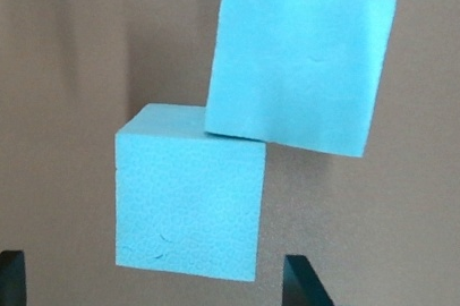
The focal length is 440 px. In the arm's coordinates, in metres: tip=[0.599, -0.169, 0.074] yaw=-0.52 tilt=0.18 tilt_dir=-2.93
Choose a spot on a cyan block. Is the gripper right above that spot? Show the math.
Cyan block: at (187, 183)
Where the gripper would land: (163, 252)
Offset right in the image ≈ 0.010 m
Offset up in the image ≈ 0.031 m
Image right, in the arm's axes = (cos(yaw), sin(yaw)) = (cos(-0.52), sin(-0.52)) = (0.868, -0.497)
Image up, in the arm's axes = (-sin(yaw), cos(yaw)) = (0.497, 0.868)
Move = offset right × image right + offset up × image up = 0.010 × (0.868, -0.497) + 0.031 × (0.497, 0.868) = (0.024, 0.022) m
New position = tip + move = (0.599, -0.169) + (0.024, 0.022) = (0.623, -0.147) m
Distance to move = √(0.024² + 0.022²) = 0.033 m
Lined up (within 0.02 m)? 0.033 ≥ 0.02, so no
